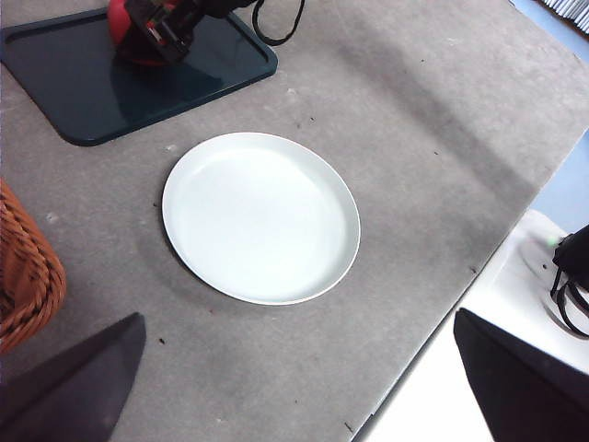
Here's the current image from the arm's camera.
Going by the picture, should the tomato located at (118, 22) be shifted right or left to make it more off-centre?
=> left
If the robot shifts sideways to the camera's right, does it go toward or away from the tomato located at (118, 22)?
=> away from
